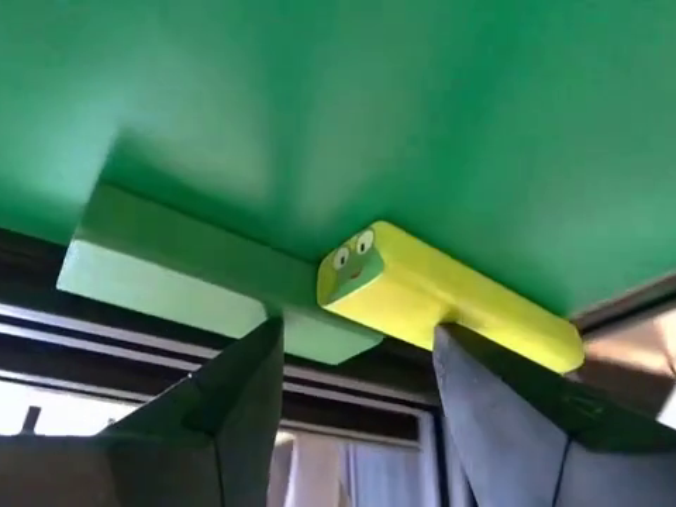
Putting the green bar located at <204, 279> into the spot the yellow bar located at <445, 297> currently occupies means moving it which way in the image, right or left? right
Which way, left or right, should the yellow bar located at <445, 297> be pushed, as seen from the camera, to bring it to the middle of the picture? left
